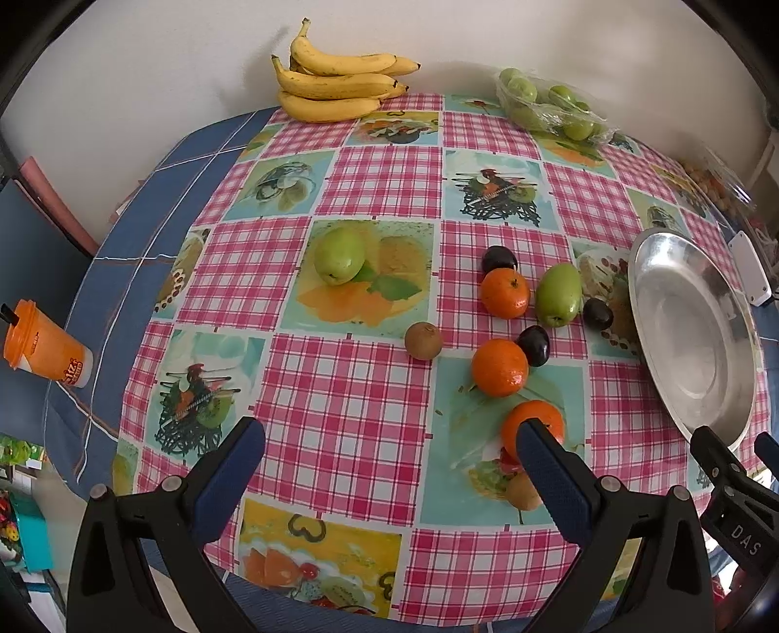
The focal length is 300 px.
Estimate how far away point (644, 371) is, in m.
0.179
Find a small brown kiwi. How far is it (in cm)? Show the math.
Location: (423, 341)
Endpoints: (404, 341), (442, 341)
Apparent size = 442 - 404 = 38 px
Actual size: about 2.4 cm
Distance = focal length * actual size / apparent size = 300 * 2.4 / 38 = 18.9 cm
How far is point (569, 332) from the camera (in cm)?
20.0
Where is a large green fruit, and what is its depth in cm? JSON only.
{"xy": [558, 293], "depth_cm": 18.1}
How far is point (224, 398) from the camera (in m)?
0.203
